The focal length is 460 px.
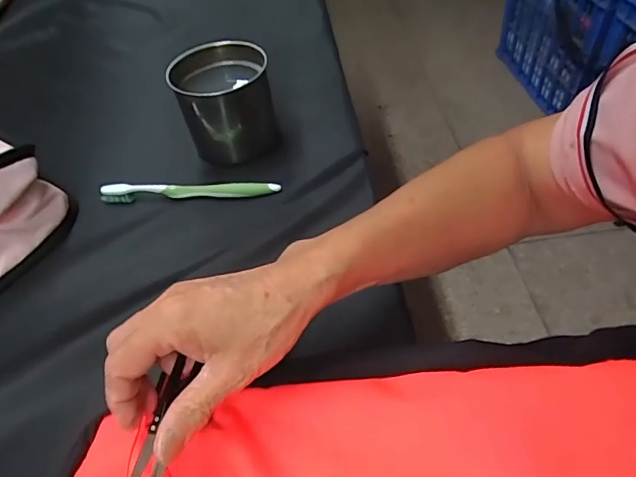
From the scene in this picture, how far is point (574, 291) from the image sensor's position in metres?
1.232

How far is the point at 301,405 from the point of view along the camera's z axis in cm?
29.0

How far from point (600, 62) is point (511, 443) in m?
1.533

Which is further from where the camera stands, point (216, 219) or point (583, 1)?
point (583, 1)

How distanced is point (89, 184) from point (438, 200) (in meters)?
0.615

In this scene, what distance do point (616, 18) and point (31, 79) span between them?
147.4 centimetres

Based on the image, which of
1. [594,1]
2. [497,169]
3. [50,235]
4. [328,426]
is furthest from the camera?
[594,1]

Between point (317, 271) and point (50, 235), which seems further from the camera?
point (50, 235)

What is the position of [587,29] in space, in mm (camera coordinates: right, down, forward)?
(864, -672, 1476)

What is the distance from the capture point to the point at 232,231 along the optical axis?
0.448 meters

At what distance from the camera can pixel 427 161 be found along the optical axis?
1.764m

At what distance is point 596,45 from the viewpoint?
1.420m

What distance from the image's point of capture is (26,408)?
13.75 inches

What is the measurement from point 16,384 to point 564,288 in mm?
1251

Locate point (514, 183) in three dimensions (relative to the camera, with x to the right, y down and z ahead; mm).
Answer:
(149, -42, 349)

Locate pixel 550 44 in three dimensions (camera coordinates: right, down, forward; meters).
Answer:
(0.859, -0.715, 1.697)

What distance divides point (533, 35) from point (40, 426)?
2.018m

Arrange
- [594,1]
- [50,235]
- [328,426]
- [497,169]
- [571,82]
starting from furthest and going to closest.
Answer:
[571,82], [594,1], [50,235], [497,169], [328,426]

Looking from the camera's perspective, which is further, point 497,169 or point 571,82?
point 571,82

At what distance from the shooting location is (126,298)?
412 millimetres

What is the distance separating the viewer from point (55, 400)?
0.353 meters

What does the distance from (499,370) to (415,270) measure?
0.087 meters

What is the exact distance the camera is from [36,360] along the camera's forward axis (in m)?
0.374
